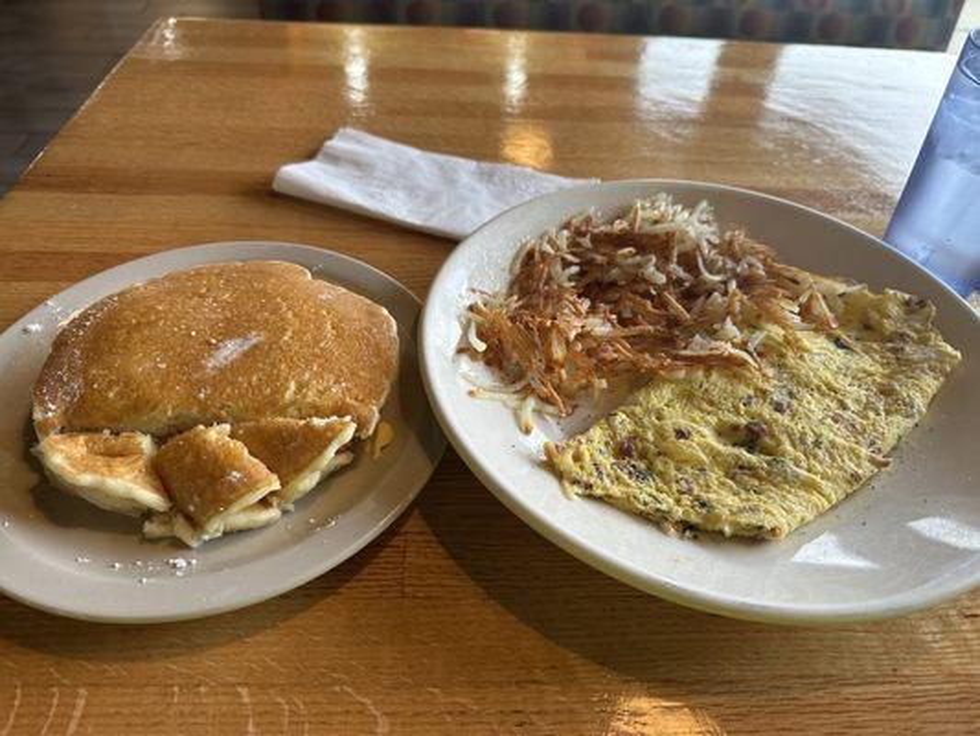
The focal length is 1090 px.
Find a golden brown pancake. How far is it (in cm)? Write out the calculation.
Pixel: (217, 354)
Endpoints: (41, 372), (394, 335)
Size in the image = √((394 − 41)² + (372 − 335)²) = 355 px
Real size ≈ 14.8 cm
Depth = focal length × real size ÷ size in the image = 1090 × 14.8 ÷ 355 = 45.4 cm
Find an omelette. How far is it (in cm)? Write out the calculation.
Pixel: (769, 424)
Endpoints: (570, 494), (953, 350)
Size in the image = √((953 − 570)² + (494 − 350)²) = 409 px
Real size ≈ 17.7 cm
Depth = focal length × real size ÷ size in the image = 1090 × 17.7 ÷ 409 = 47.2 cm
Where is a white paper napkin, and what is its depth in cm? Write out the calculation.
Pixel: (412, 183)
Endpoints: (280, 172), (581, 183)
Size in the image = √((581 − 280)² + (183 − 172)²) = 301 px
Real size ≈ 18.1 cm
Depth = focal length × real size ÷ size in the image = 1090 × 18.1 ÷ 301 = 65.5 cm
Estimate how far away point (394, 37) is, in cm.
85.0
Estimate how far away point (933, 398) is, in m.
0.490
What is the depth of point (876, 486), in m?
0.452
